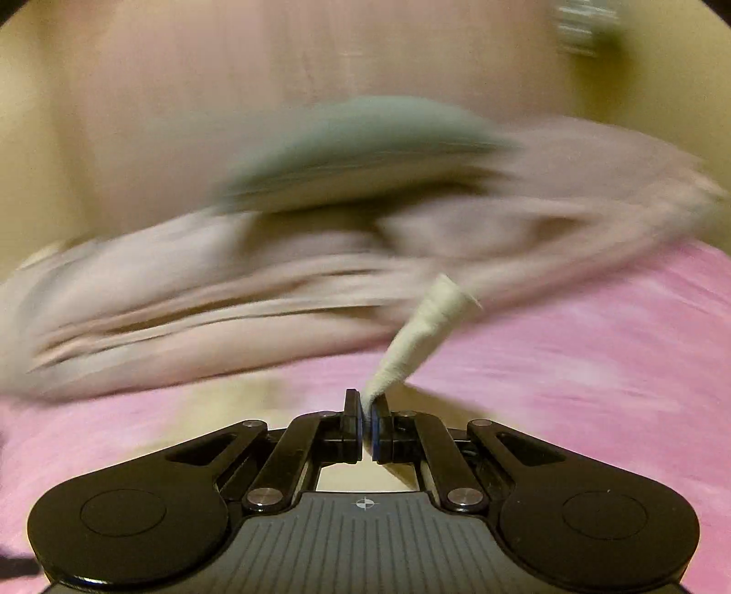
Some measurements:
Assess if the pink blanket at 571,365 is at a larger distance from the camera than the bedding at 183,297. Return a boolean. false
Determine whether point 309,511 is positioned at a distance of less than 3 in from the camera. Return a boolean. true
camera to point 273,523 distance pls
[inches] 2.0 in
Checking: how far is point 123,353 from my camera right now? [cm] 45.0 cm
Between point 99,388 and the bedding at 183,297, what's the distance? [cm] 25.7 cm
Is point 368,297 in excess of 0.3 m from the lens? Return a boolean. true
